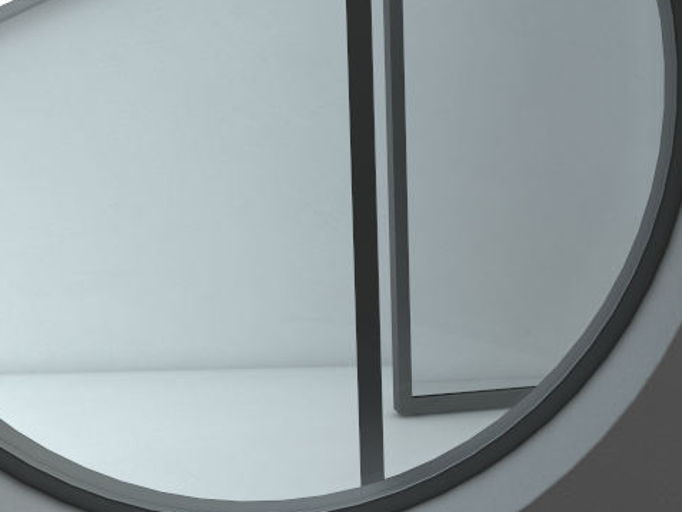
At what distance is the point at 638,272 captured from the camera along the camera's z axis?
203 centimetres

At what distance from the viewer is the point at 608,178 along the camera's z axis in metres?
47.9

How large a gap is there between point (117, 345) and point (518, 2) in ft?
98.3

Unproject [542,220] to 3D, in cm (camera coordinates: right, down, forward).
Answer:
(774, -135, 4833)

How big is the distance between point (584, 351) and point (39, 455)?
58.5 ft

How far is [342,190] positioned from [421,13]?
2730 cm

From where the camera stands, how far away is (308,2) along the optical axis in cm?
2201

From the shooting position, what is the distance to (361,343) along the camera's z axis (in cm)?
1981

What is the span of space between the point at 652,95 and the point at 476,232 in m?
8.40

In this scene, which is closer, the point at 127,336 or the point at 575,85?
the point at 127,336

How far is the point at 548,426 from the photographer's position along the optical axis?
2.05m

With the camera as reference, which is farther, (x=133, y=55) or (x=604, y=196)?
(x=604, y=196)

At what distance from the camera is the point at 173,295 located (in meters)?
22.2

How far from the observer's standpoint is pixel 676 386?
1787 mm

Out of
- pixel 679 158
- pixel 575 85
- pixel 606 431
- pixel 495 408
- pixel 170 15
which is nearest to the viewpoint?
pixel 606 431

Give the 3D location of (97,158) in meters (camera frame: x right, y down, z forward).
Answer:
(-4.13, -1.66, 22.06)

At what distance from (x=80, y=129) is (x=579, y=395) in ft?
67.8

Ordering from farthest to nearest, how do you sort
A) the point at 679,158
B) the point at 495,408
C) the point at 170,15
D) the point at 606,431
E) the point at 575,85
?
1. the point at 575,85
2. the point at 495,408
3. the point at 170,15
4. the point at 679,158
5. the point at 606,431

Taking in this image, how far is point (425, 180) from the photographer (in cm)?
4878

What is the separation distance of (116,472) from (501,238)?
3002 centimetres

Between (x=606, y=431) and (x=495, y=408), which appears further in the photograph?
(x=495, y=408)

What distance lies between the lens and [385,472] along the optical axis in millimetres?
37397

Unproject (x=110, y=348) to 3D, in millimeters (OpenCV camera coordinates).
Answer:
(-3937, 1591, 22033)
